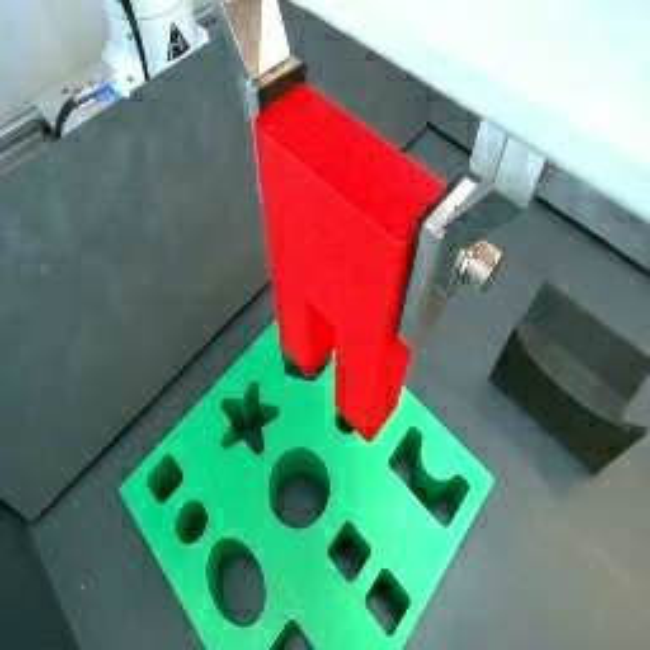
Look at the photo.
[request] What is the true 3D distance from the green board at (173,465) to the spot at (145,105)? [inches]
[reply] 10.5
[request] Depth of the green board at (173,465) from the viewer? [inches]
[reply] 14.3
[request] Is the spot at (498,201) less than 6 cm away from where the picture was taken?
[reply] No.
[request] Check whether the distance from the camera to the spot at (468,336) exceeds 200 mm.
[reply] Yes.
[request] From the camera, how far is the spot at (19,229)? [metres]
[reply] 0.338
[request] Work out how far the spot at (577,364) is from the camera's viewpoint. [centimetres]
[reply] 42.9
